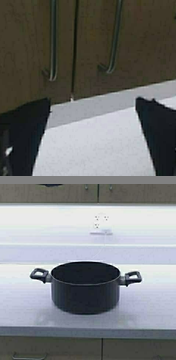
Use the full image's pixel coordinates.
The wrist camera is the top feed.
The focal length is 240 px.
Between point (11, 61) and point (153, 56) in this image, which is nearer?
point (11, 61)

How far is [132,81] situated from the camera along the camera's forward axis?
0.345 meters

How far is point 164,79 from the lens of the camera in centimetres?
37.8

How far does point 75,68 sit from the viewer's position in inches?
11.52

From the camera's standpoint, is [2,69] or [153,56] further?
[153,56]

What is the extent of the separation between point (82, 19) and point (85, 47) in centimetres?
3.2

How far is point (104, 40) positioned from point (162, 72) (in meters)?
0.123

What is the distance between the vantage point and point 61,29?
265mm

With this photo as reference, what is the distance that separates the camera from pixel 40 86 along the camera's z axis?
277 mm

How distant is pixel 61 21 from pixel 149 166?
1.545ft

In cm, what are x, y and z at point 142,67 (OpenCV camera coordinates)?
(7.6, -2.9, 34.4)

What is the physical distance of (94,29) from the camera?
0.930ft

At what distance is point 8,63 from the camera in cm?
25.0

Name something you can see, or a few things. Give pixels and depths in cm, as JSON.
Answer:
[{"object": "cabinet", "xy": [15, 55], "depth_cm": 25.0}]

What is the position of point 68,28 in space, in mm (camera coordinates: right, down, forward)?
(-22, -64, 268)

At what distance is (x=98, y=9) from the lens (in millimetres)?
276

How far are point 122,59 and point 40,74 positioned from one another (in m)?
0.112
